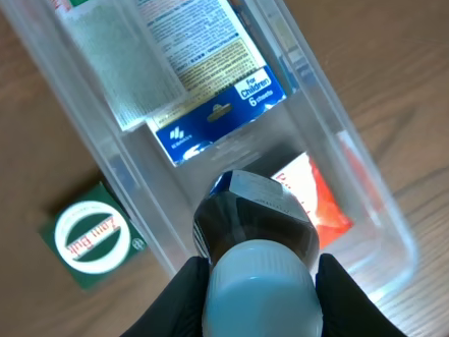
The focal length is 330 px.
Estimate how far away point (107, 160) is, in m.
0.28
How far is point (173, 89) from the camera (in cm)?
22.3
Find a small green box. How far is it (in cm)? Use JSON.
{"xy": [93, 238], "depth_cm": 25.5}
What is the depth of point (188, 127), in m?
0.25
